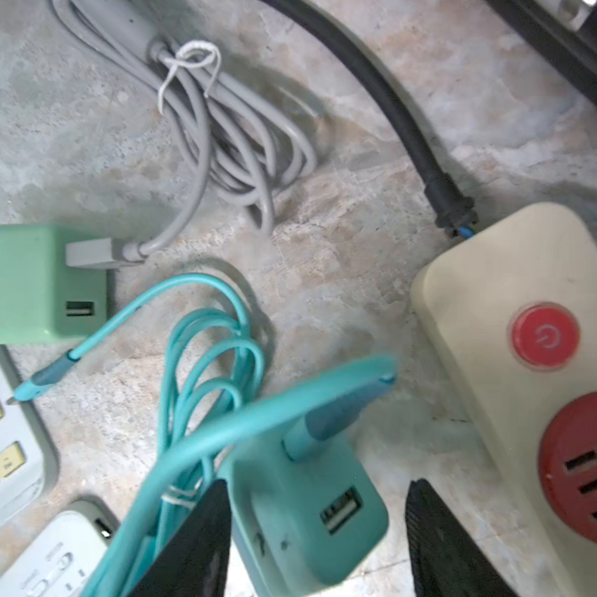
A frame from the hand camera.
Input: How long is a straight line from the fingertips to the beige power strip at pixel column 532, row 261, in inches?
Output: 3.3
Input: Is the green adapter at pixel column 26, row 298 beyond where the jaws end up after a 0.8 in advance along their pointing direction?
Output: Yes.
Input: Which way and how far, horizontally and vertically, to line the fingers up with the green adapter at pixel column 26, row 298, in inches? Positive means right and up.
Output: -3.9, +1.4
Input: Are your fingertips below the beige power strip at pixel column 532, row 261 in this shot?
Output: Yes.
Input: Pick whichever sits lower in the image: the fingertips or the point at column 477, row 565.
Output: The point at column 477, row 565.
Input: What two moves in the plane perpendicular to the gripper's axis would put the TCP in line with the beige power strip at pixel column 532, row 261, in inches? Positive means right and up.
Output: +2.3, +2.2
